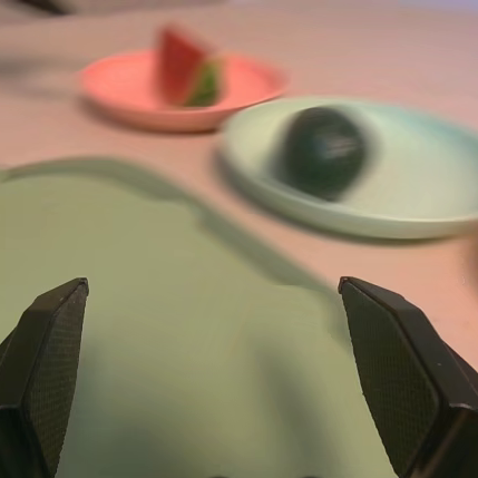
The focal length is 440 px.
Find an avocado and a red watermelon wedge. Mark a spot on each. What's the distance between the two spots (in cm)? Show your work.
Avocado: at (325, 149), depth: about 24.2 cm
Red watermelon wedge: at (187, 64), depth: about 36.4 cm
Offset across the image: about 12.8 cm
Depth offset = 36.4 - 24.2 = 12.2 cm
Total distance = sqrt(offset across the image^2 + depth offset^2) = sqrt(12.8^2 + 12.2^2) = 17.7 cm
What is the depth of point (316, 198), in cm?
25.9
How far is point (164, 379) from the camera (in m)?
0.17
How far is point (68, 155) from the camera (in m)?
0.32
